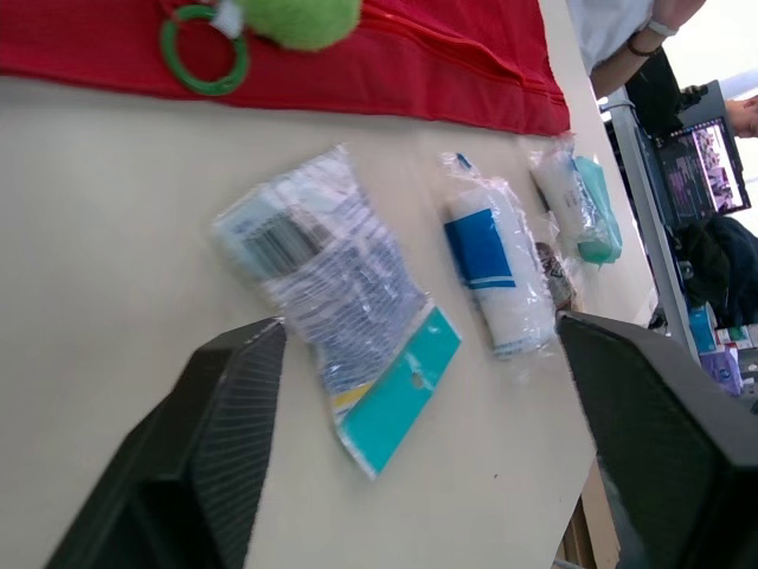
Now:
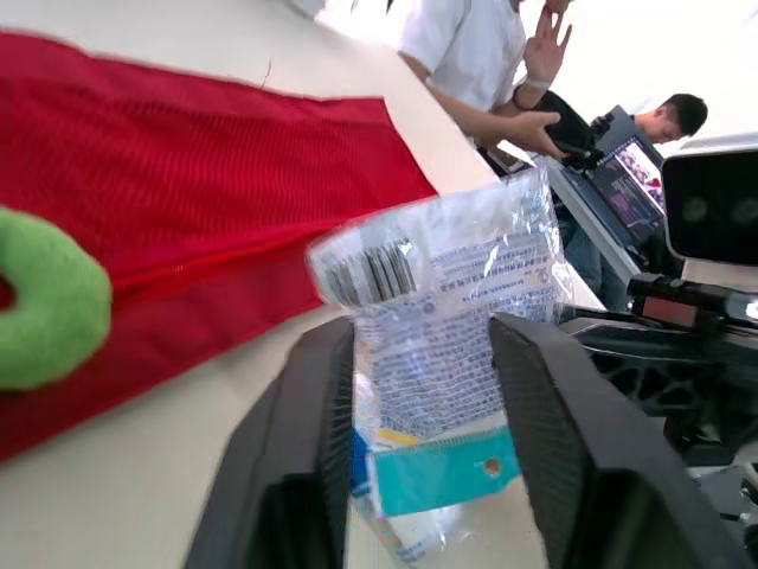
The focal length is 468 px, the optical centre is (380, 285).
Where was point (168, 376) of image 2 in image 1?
[363, 110]
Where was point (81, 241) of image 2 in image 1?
out of view
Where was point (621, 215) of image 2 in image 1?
[672, 194]
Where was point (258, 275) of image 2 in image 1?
[435, 64]
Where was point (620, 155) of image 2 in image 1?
[697, 133]
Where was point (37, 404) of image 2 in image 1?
[281, 69]
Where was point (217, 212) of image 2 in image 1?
out of view
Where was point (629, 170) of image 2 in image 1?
[700, 151]
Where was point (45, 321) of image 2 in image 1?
out of view
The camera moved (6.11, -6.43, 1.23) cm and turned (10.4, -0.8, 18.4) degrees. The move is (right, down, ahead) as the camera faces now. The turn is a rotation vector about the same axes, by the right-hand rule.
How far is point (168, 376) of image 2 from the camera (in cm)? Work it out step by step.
Match in image 1: (363, 110)
Lens distortion: small
With the camera's turn undone = (363, 110) rotated by (-10.4, 0.8, -18.4) degrees = (331, 213)
Parallax in x = 331 − 168 = 163 px
Pixels from centre = 331 − 380 = -49 px
Depth = (focal length × move right − pixels from centre × move ahead) ÷ parallax = (468 × 6.11 − (-49) × 1.23) ÷ 163 = (2859.48 − (-60.27)) ÷ 163 = 2919.75 ÷ 163 = 17.9 cm
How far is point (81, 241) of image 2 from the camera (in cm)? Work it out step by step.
Match in image 1: out of view, so can't triangulate
Estimated depth ≈ 17.5 cm
